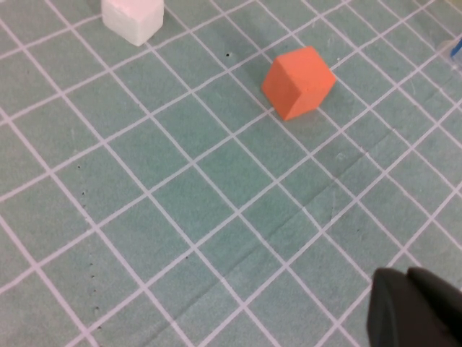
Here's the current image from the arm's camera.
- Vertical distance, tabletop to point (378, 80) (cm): 0
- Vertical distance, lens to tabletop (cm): 27
